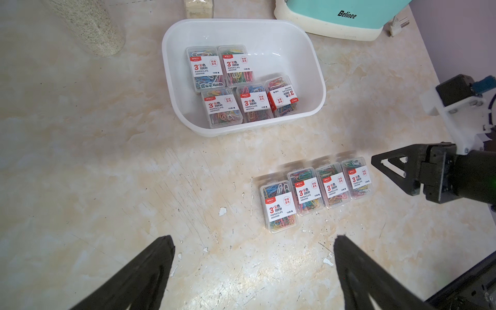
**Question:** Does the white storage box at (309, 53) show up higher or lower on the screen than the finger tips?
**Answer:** Higher.

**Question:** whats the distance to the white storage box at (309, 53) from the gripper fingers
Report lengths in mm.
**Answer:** Approximately 319 mm.

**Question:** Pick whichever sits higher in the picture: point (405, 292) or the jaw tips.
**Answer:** The jaw tips.

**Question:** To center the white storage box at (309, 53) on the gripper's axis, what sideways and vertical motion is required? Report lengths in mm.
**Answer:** 107 mm to the right, then 92 mm up.

